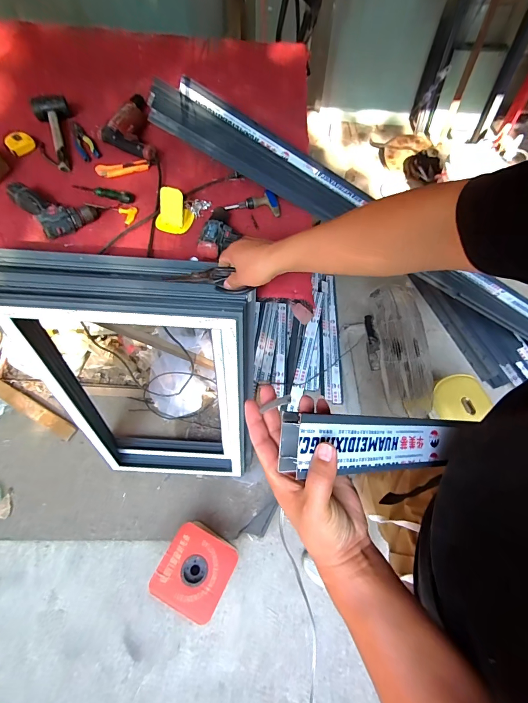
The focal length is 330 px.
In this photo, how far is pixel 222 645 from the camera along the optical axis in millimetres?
1100

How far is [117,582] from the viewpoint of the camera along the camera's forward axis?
117.6 cm

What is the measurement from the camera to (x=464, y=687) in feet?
0.838

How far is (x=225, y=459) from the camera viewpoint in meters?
1.311

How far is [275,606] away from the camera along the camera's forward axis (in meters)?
1.154

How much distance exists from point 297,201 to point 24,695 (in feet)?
5.683

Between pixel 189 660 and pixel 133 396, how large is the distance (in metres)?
0.977

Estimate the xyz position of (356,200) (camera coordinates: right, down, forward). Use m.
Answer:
(0.276, -0.446, 0.962)

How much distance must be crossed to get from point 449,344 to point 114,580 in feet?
5.751

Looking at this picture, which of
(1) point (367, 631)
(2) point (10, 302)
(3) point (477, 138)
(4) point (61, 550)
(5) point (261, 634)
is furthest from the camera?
(3) point (477, 138)

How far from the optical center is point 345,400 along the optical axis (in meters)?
1.481

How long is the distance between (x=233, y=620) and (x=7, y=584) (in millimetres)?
813

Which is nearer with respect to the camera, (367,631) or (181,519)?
(367,631)

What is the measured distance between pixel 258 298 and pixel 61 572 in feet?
4.077

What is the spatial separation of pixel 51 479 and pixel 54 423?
0.744 ft

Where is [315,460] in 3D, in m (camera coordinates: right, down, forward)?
(0.049, 0.103, 0.308)

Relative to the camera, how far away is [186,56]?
120.6 cm

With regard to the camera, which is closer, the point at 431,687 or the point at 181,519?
the point at 431,687

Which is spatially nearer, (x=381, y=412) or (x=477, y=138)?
(x=381, y=412)

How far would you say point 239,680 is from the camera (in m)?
1.075

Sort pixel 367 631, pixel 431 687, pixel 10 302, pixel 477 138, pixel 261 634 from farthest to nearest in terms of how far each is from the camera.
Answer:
pixel 477 138, pixel 261 634, pixel 10 302, pixel 367 631, pixel 431 687

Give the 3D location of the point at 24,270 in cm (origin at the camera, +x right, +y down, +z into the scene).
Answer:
(-51.2, -17.3, 70.7)

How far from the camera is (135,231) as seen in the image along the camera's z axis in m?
0.831
